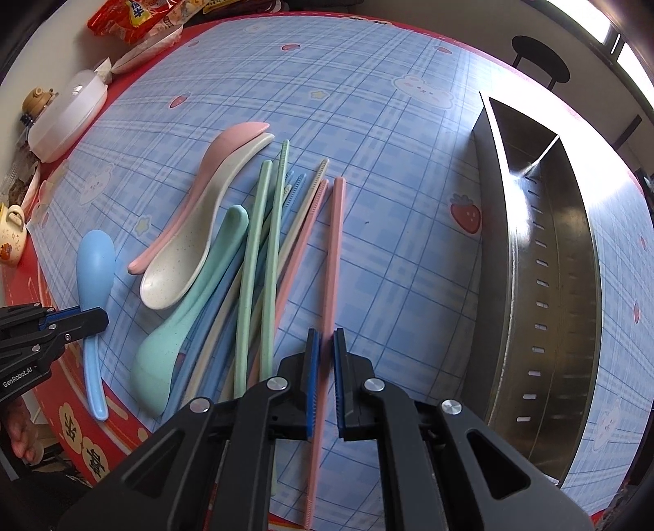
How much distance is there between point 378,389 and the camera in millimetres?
72

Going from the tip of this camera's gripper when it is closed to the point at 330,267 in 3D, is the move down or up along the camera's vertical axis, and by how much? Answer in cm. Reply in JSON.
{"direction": "up", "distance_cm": 3.9}

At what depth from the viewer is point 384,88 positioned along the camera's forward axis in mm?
193

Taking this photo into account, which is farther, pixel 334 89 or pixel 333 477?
pixel 334 89

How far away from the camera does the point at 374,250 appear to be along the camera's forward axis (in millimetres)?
144

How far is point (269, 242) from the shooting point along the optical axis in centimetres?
13.6

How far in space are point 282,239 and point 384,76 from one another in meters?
0.213

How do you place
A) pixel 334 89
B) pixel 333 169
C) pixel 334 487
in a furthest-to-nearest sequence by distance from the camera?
pixel 334 89 → pixel 333 169 → pixel 334 487

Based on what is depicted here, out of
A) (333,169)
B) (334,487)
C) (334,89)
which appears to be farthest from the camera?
(334,89)

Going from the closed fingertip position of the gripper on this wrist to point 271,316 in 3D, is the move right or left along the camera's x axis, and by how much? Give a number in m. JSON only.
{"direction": "left", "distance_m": 0.029}

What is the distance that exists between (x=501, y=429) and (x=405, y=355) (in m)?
0.089

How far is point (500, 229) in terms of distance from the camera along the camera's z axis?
113mm

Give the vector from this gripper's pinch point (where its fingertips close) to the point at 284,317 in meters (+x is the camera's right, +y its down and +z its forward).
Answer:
(-0.023, -0.011, 0.006)

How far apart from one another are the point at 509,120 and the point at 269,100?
221 mm

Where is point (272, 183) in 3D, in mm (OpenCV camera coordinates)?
(-35, -58, 154)

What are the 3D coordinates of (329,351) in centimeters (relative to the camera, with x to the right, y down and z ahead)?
(0.2, 4.1, 12.5)

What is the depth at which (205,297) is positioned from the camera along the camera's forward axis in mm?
135

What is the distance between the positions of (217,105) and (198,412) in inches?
10.29

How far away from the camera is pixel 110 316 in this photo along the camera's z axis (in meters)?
0.139

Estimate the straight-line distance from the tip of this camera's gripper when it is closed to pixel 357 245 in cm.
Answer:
5.7

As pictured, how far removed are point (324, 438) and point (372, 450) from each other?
0.028 metres

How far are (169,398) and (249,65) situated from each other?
35.0 centimetres

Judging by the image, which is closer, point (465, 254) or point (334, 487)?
point (334, 487)

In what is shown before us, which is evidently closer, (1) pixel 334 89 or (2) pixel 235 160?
(2) pixel 235 160

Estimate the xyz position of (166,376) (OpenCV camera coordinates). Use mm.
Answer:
(-90, 60, 113)

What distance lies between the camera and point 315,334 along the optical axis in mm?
115

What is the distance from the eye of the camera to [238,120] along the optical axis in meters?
0.186
